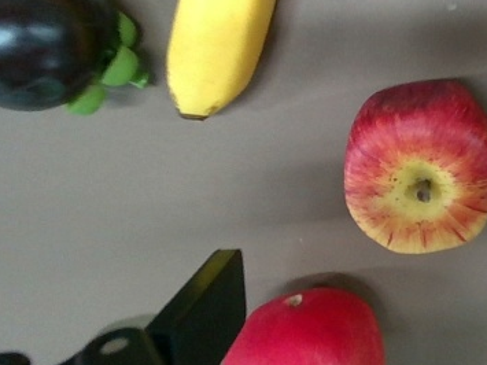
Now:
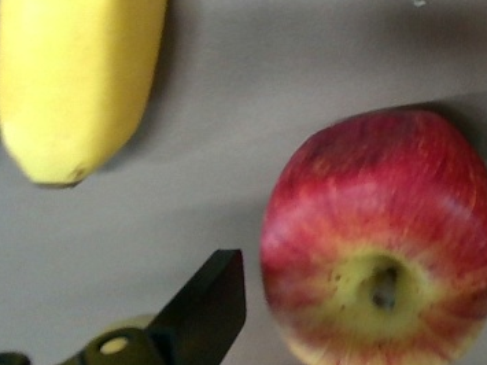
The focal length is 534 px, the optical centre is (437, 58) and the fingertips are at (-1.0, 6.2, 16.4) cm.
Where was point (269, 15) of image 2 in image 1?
[345, 9]
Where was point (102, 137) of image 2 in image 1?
[232, 85]
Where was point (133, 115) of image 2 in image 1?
[249, 75]
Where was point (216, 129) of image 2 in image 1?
[300, 89]
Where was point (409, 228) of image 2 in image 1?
[444, 147]
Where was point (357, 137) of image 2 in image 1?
[408, 94]
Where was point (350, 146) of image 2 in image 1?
[405, 98]
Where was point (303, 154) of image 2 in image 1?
[373, 102]
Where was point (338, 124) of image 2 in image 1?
[391, 87]
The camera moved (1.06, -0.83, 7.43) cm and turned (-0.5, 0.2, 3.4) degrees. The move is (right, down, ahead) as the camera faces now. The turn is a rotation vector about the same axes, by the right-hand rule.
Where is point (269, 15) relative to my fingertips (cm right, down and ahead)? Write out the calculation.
In image 1: (345, 9)
Lens distortion: small
Without the rotation = (345, 9) rotated by (0.5, -0.2, -3.4) degrees = (340, 10)
Shift in x = 340 - 269 = 71 px
Pixels from centre = 340 - 437 = -97 px
Depth = (focal length × move right - pixels from centre × move ahead) / shift = (534 × 1.06 - (-97) × 7.43) / 71 = (566.04 - (-720.71)) / 71 = 1286.75 / 71 = 18.1 cm
Right of the camera = (x - centre x) × depth / focal length = (269 - 437) × 18.1 / 534 = -5.7 cm
Down from the camera = (y - centre y) × depth / focal length = (15 - 58) × 18.1 / 534 = -1.5 cm
Offset = (right, down, depth) - fingertips = (-5.7, -1.5, 18.1) - (-1.0, 6.2, 16.4) = (-4.7, -7.7, 1.7) cm
Between the fingers? no
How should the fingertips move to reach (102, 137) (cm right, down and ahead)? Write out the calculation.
In image 1: (232, 85)
Lens distortion: small
Without the rotation = (232, 85) rotated by (0.5, -0.2, -3.4) degrees = (232, 93)
Shift in x = 232 - 102 = 130 px
Pixels from centre = 232 - 437 = -205 px
Depth = (focal length × move right - pixels from centre × move ahead) / shift = (534 × 1.06 - (-205) × 7.43) / 130 = (566.04 - (-1523.15)) / 130 = 2089.19 / 130 = 16.1 cm
Right of the camera = (x - centre x) × depth / focal length = (102 - 437) × 16.1 / 534 = -10.1 cm
Down from the camera = (y - centre y) × depth / focal length = (137 - 58) × 16.1 / 534 = 2.4 cm
Offset = (right, down, depth) - fingertips = (-10.1, 2.4, 16.1) - (-1.0, 6.2, 16.4) = (-9.1, -3.8, -0.3) cm
Between the fingers? no
